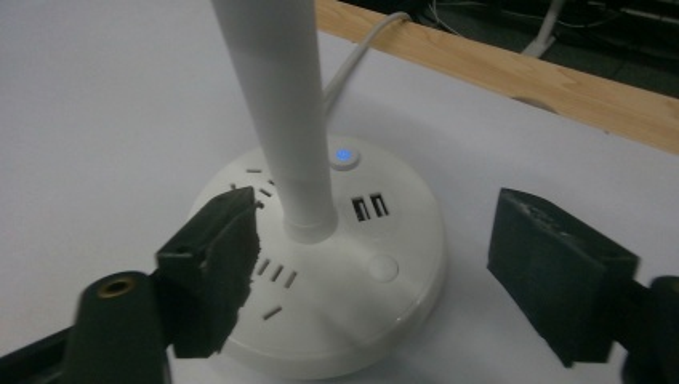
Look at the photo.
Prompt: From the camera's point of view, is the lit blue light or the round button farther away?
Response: It would be the lit blue light.

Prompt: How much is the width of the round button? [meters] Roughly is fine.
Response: Maybe 0.01 m.

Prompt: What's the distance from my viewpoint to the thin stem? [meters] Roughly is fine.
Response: 0.10 m.

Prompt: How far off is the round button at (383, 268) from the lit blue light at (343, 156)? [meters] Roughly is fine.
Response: That's roughly 0.06 m.

